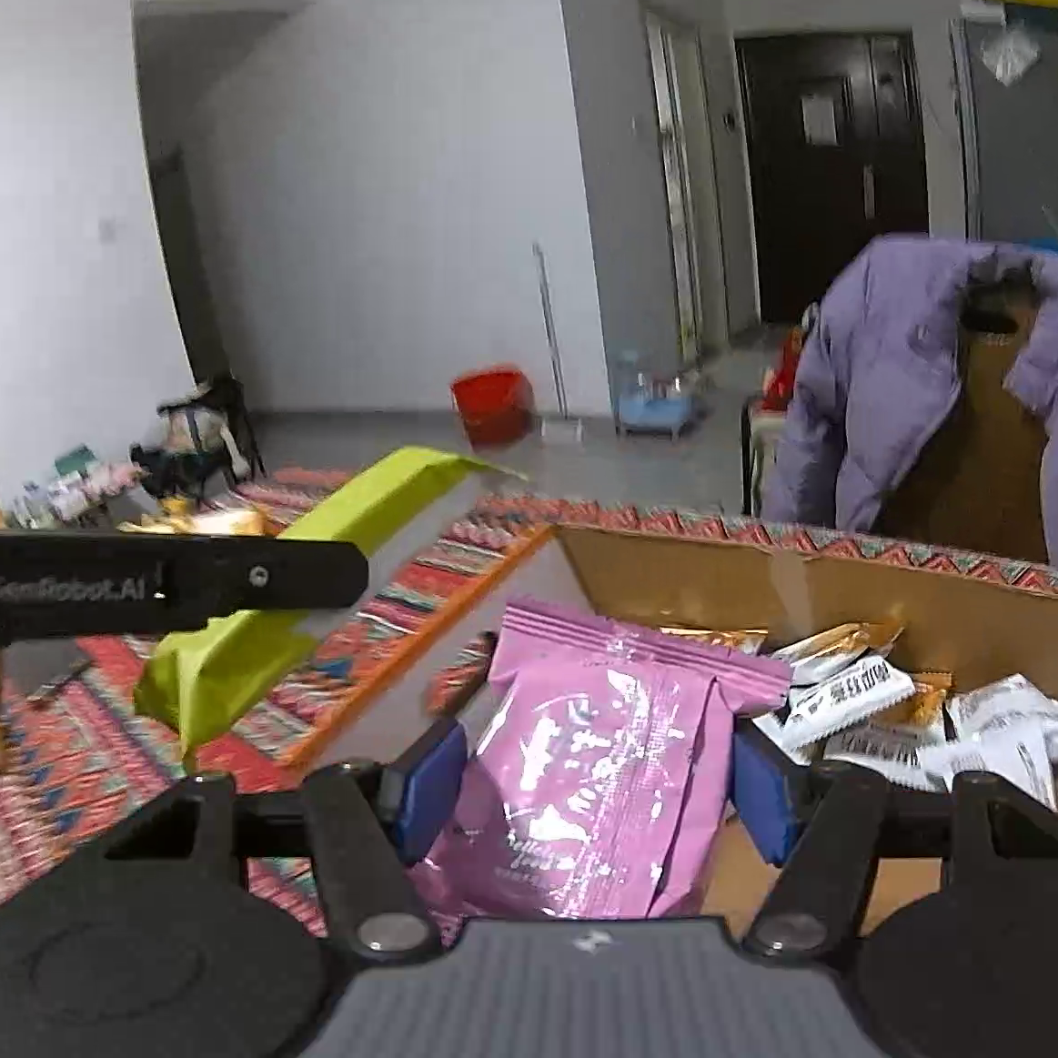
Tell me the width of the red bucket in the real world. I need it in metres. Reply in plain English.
The red bucket is roughly 0.327 m across.
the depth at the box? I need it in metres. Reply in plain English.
The distance from the camera to the box is 0.307 m.
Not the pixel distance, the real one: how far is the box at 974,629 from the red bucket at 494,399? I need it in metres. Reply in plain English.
Going straight from the box at 974,629 to the red bucket at 494,399 covers 2.705 m.
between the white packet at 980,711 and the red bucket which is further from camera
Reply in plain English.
Comparing the white packet at 980,711 with the red bucket, the object at greater depth is the red bucket.
